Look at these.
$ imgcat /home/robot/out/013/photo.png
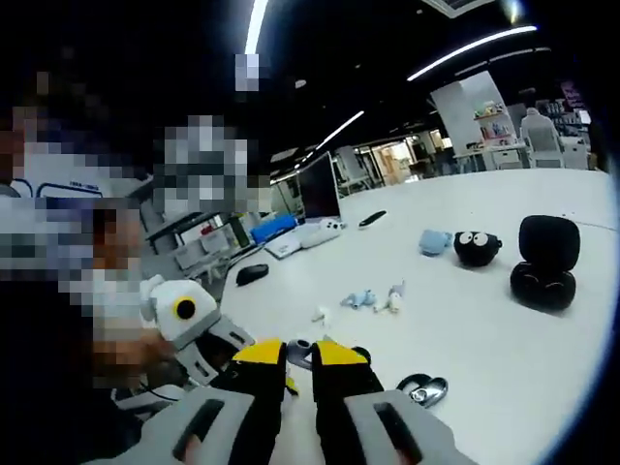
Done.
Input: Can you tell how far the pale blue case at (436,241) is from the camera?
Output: Around 10.6 inches.
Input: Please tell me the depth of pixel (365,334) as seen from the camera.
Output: Around 7.8 inches.
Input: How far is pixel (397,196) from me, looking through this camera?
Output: Around 32.1 inches.
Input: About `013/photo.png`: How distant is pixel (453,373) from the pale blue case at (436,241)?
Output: Around 8.6 inches.
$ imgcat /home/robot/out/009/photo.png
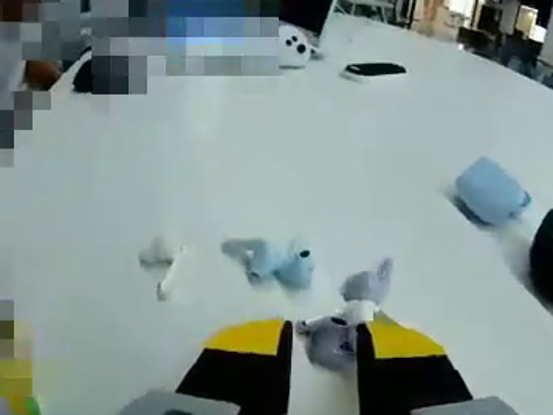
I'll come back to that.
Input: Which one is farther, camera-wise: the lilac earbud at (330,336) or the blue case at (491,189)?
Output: The blue case.
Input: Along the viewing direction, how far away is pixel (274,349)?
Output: Around 3.4 inches.
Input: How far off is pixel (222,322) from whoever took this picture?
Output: Around 5.4 inches.
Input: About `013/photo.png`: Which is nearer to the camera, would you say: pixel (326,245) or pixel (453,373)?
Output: Pixel (453,373).
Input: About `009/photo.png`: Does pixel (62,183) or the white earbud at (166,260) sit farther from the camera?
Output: Pixel (62,183).
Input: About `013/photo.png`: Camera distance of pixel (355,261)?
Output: Around 15.5 inches.
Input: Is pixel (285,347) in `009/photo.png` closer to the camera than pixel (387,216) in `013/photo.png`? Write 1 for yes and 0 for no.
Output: 1
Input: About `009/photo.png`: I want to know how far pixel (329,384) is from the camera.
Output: Around 4.6 inches.
